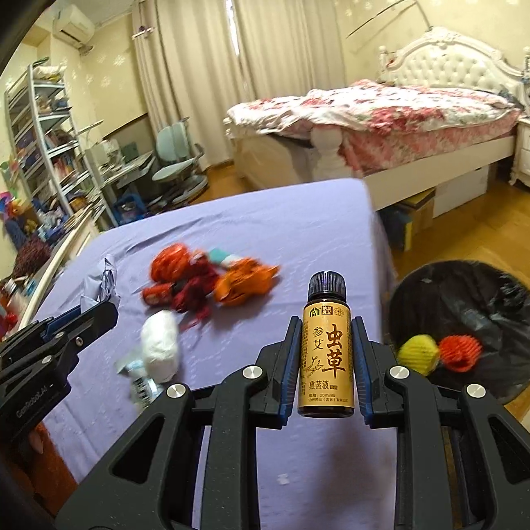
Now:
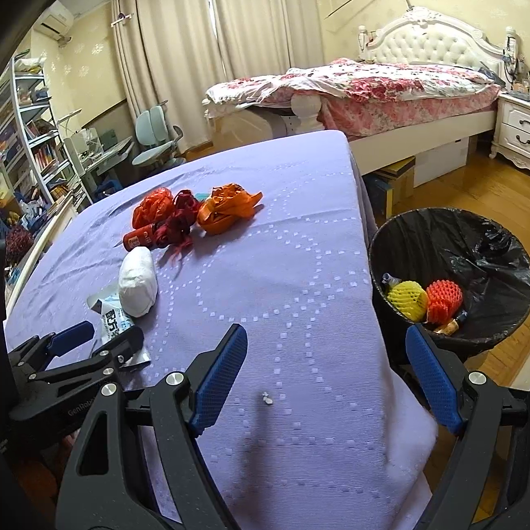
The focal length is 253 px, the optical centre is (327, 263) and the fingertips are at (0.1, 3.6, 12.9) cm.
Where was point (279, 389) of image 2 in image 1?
[294, 472]
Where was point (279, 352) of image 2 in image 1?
[294, 441]
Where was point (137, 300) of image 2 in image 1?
[163, 370]
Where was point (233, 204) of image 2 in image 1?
[250, 283]
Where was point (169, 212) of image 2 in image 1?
[186, 274]
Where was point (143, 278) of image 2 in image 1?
[172, 353]
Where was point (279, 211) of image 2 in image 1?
[296, 288]
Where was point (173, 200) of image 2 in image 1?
[190, 260]
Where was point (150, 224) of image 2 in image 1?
[168, 283]
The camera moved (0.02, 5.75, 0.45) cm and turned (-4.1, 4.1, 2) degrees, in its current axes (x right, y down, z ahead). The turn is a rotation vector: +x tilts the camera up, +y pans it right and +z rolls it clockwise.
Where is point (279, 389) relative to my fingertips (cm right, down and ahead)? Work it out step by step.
Match in image 1: (294, 472)
Lens distortion: too large to triangulate
Estimated depth: about 12.2 cm
Right of the camera: about -2.6 cm
Down from the camera: about 6.8 cm
Offset = (right, down, depth) - fingertips = (-2.6, 6.8, 12.2) - (0.1, 3.6, 12.9) = (-2.7, 3.2, -0.7) cm
If I closed now, would that point be between the fingertips? no
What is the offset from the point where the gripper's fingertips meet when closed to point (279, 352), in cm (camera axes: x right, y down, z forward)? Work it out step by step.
Match in image 1: (294, 441)
Lens distortion: too large to triangulate
Estimated depth: about 13.8 cm
Right of the camera: about -2.8 cm
Down from the camera: about 5.2 cm
Offset = (right, down, depth) - fingertips = (-2.8, 5.2, 13.8) - (0.1, 3.6, 12.9) = (-2.9, 1.6, 0.9) cm
If I closed now, would that point be between the fingertips? maybe
